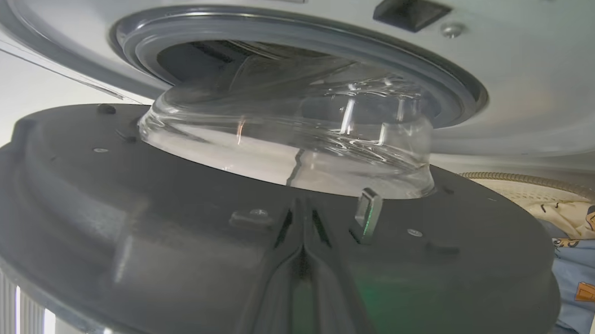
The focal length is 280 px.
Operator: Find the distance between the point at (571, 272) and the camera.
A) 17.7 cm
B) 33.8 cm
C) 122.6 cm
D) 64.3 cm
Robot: B)
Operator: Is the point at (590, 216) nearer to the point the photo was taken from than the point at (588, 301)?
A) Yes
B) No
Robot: B)
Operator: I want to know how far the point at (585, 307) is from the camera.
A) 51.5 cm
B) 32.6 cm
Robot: B)
